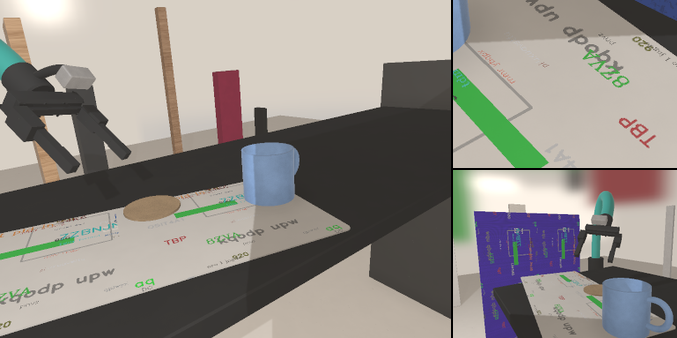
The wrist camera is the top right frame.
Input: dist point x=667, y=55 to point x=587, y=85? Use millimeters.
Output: roughly 80 mm
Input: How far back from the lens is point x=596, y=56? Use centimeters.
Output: roughly 31.1 cm
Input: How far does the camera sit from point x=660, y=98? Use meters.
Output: roughly 0.285 m
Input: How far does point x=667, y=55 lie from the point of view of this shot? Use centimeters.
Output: roughly 32.1 cm
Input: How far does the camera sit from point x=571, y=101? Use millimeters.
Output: roughly 274 mm
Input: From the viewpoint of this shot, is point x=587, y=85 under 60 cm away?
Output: yes
